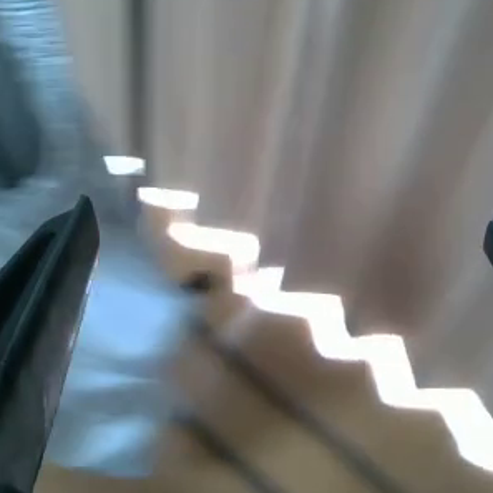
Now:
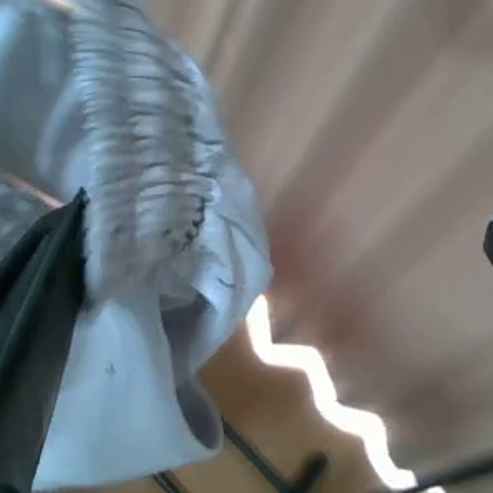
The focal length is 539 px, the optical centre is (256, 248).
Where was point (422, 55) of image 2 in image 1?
out of view
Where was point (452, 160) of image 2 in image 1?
out of view
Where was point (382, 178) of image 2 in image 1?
[492, 176]
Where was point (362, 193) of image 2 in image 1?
[473, 197]
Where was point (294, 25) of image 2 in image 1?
[373, 40]
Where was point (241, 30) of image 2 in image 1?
[322, 59]
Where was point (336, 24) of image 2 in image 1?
[414, 28]
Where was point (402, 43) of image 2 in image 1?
[487, 30]
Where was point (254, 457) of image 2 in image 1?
out of view
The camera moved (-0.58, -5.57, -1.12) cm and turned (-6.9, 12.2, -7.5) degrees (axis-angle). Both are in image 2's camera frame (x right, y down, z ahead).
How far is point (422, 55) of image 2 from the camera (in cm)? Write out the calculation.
Match in image 1: out of view, so can't triangulate
Depth ≈ 65.9 cm
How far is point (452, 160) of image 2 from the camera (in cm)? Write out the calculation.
Match in image 1: out of view, so can't triangulate
Depth ≈ 71.4 cm
